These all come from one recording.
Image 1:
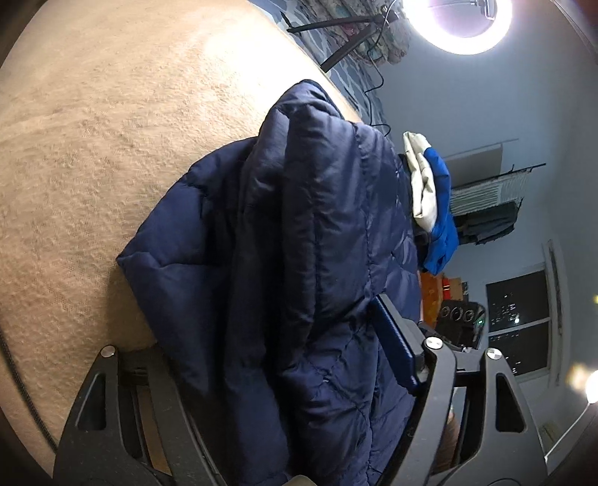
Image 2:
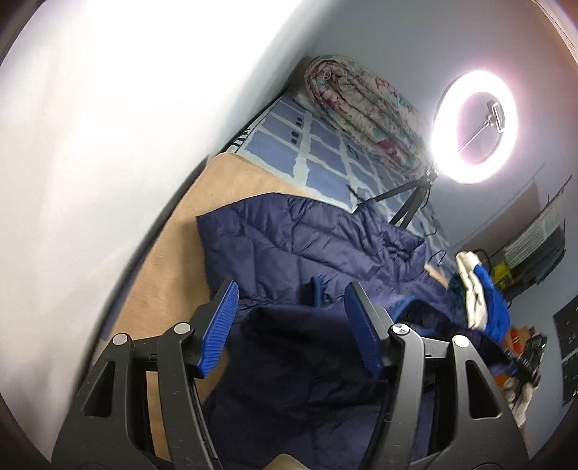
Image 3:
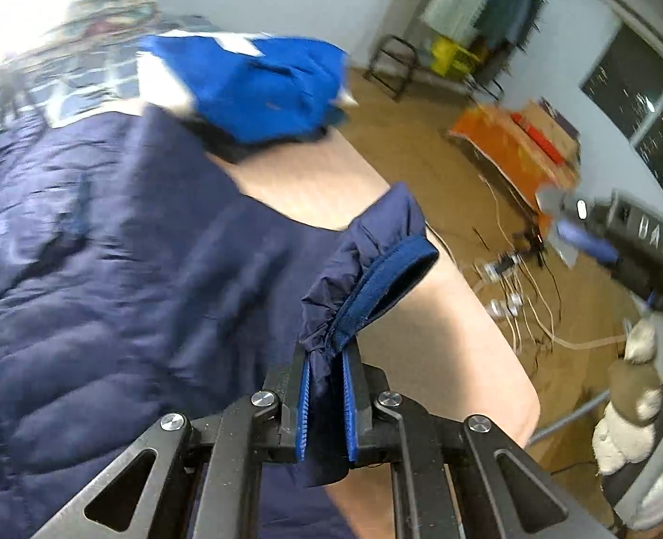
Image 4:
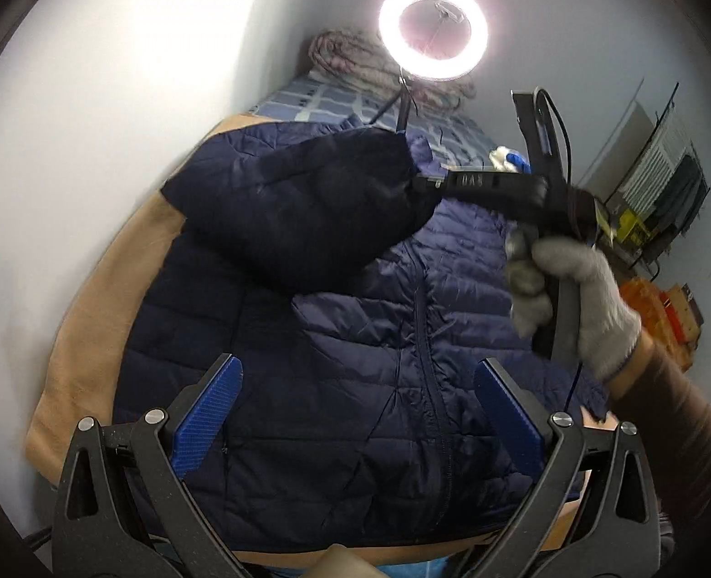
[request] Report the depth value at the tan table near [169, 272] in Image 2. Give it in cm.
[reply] 18.2 centimeters
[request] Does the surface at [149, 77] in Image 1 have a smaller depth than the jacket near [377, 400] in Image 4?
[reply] Yes
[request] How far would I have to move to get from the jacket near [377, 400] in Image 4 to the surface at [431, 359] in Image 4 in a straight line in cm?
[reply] 8.5 centimeters
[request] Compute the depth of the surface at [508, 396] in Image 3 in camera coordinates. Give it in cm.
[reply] 30.5 centimeters
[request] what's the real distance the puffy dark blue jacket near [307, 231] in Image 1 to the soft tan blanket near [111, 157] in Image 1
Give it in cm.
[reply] 9.6 centimeters
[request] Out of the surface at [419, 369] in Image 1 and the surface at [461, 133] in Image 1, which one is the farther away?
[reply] The surface at [461, 133] in Image 1
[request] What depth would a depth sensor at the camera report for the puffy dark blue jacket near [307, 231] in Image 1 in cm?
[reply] 8.7 centimeters
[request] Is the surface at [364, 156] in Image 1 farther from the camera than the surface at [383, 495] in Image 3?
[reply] No
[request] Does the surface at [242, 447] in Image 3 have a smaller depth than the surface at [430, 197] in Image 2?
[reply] Yes
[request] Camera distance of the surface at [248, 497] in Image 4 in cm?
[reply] 16.1 centimeters
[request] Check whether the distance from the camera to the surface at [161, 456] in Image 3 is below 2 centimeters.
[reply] No
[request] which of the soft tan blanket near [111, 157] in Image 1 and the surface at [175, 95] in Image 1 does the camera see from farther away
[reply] The surface at [175, 95] in Image 1
